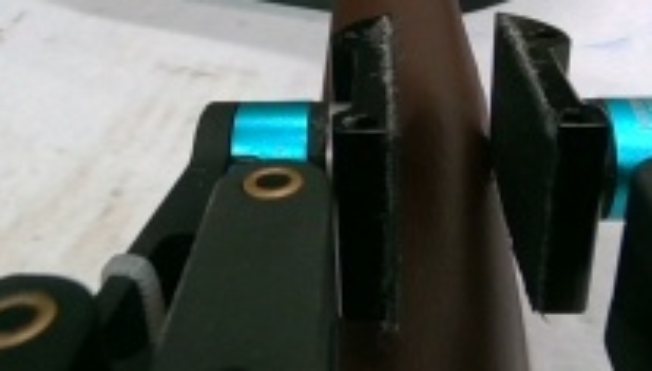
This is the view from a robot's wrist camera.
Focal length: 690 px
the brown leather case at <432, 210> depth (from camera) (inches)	4.2
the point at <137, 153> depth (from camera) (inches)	9.9
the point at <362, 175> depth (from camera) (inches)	3.3
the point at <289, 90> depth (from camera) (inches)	9.6
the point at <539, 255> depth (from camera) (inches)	3.5
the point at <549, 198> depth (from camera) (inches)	3.4
